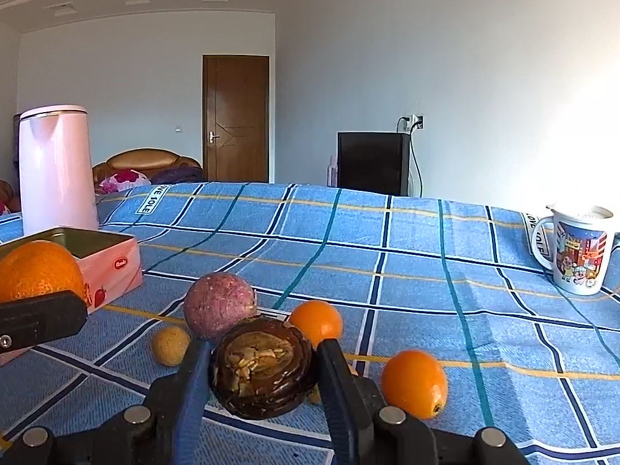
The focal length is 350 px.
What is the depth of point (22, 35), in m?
3.151
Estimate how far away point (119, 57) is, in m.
3.647
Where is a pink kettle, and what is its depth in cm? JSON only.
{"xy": [53, 137], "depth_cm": 43.7}
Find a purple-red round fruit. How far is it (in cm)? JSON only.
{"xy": [220, 298], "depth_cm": 21.9}
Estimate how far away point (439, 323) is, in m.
0.245
